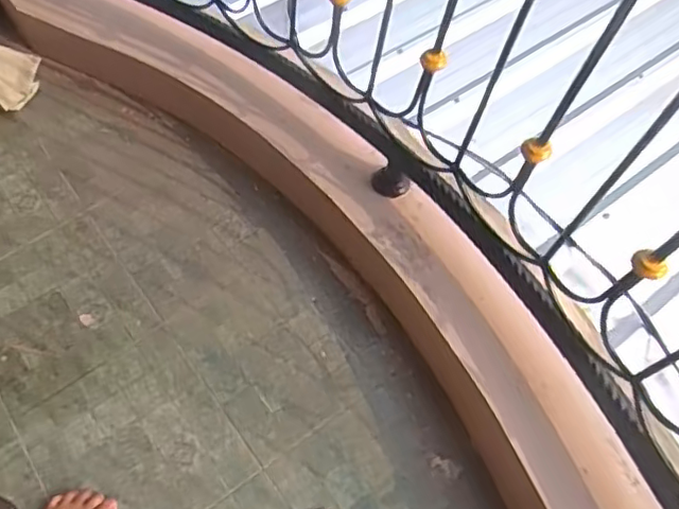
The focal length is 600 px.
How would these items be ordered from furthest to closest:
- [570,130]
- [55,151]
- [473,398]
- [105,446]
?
[570,130]
[55,151]
[473,398]
[105,446]

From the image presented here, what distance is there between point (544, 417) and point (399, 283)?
0.334 m

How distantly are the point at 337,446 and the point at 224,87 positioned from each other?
2.470 feet

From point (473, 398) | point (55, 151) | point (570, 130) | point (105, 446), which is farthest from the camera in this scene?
point (570, 130)

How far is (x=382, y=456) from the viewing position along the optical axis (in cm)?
109.7

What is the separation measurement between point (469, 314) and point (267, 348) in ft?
1.208

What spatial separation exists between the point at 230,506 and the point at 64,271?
576 millimetres

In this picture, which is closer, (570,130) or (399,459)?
(399,459)

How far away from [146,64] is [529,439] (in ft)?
3.533

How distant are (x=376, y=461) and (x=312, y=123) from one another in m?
0.648

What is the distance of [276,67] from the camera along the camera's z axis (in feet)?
3.879

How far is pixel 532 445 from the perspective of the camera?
3.495 ft

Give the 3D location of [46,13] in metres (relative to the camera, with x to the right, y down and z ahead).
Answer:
(-0.687, -0.571, 1.320)

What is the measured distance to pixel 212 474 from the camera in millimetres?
1040

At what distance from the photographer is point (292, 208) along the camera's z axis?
134.8 centimetres

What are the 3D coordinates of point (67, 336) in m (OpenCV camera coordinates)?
(-0.539, 0.164, 1.123)

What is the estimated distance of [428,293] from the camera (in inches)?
44.10

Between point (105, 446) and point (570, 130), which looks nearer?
point (105, 446)

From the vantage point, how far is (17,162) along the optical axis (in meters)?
1.279

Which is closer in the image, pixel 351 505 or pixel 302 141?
pixel 351 505

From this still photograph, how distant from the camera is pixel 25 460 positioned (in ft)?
3.270

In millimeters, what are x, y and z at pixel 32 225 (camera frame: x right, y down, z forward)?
(-668, -64, 1220)

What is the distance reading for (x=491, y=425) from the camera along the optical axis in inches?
44.24
